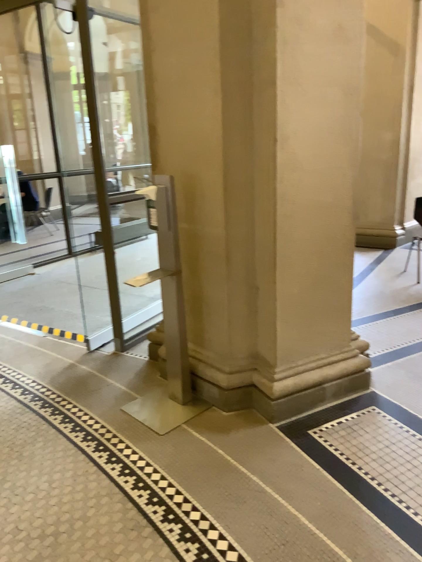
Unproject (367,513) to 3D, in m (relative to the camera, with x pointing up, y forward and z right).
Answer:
(-0.97, 1.93, 0.64)

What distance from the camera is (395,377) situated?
9.83 feet

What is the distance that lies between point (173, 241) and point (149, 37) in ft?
3.75

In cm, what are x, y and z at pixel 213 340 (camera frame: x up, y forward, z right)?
(-36, 274, 1)

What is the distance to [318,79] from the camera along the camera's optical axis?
89.6 inches

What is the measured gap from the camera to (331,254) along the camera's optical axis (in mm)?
2594

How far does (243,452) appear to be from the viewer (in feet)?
7.68

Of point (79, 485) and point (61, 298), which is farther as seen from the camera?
point (61, 298)

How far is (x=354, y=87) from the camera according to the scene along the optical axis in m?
2.38

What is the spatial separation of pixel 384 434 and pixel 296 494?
2.18 feet

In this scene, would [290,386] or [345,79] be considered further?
[290,386]

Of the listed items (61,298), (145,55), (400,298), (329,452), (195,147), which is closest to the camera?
(329,452)

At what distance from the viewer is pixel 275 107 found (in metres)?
2.22

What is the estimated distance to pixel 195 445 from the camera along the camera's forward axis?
240cm

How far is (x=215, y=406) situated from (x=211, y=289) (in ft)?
2.24

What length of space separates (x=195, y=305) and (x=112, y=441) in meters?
0.90

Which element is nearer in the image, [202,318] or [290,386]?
[290,386]

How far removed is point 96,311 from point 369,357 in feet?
8.11

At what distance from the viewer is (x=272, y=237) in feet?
7.87

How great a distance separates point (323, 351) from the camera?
2740 mm

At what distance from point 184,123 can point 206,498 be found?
1874mm

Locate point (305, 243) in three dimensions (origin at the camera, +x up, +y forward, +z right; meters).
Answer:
(0.19, 2.48, 0.50)

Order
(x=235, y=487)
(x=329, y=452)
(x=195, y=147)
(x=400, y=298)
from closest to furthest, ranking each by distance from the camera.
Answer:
(x=235, y=487) → (x=329, y=452) → (x=195, y=147) → (x=400, y=298)
